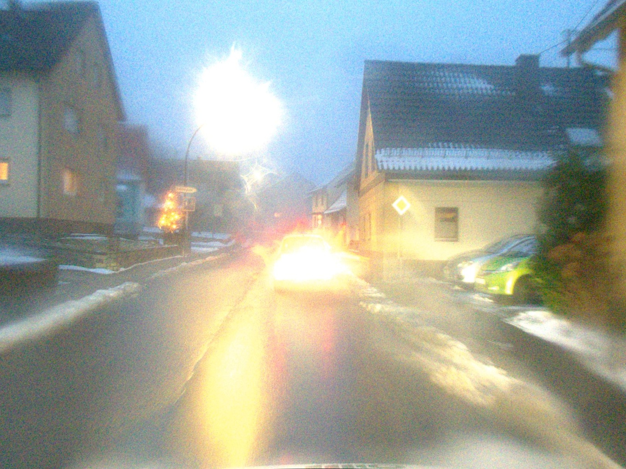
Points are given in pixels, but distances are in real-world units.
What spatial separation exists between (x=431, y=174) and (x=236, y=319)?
31.7ft

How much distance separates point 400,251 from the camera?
1882cm

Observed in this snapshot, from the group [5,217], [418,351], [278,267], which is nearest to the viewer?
[418,351]

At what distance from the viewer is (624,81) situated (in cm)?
1012

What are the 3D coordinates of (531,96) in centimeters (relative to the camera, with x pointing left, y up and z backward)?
(-747, 449, -2140)

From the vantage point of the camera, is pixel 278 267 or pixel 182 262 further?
pixel 182 262

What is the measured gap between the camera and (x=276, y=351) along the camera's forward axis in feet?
26.4

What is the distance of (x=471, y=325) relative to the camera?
32.0 ft

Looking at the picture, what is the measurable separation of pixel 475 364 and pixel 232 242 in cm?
5064

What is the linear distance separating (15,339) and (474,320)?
688 cm

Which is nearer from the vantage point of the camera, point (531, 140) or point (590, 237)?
point (590, 237)

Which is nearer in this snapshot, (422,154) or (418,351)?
(418,351)

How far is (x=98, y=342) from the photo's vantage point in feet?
28.4

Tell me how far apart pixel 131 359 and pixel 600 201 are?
24.4 ft

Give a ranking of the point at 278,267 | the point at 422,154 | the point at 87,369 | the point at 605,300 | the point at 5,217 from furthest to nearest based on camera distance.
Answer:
the point at 5,217
the point at 422,154
the point at 278,267
the point at 605,300
the point at 87,369

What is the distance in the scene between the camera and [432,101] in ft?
69.6

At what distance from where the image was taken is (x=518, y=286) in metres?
13.1

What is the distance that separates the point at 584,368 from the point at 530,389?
1.28 metres

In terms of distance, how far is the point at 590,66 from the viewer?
10100mm

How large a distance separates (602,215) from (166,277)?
49.3 feet

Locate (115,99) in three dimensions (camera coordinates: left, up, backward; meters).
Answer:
(10.62, 6.93, -34.06)

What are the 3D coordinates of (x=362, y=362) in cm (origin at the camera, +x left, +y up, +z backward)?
(-58, -143, -736)

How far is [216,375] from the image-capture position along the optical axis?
23.0 ft
